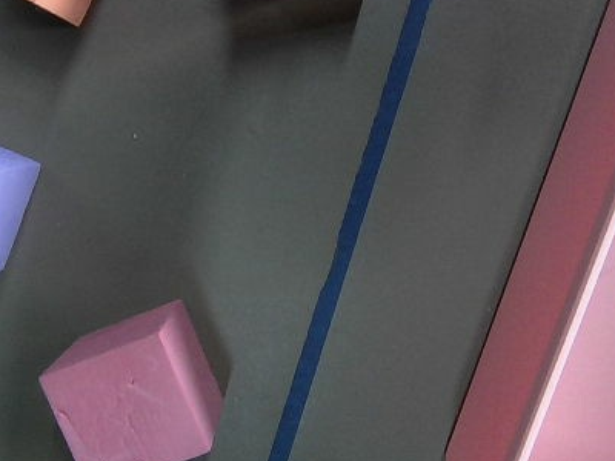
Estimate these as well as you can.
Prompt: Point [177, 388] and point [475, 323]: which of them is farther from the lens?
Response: Point [475, 323]

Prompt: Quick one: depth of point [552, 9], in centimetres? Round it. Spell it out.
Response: Thirty-five centimetres

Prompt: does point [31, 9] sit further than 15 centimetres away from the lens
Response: Yes

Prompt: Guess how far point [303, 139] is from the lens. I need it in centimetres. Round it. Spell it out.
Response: Thirty-six centimetres

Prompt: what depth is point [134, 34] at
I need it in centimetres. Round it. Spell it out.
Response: Thirty-five centimetres

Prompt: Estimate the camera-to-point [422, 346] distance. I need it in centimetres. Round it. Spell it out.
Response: Thirty-seven centimetres

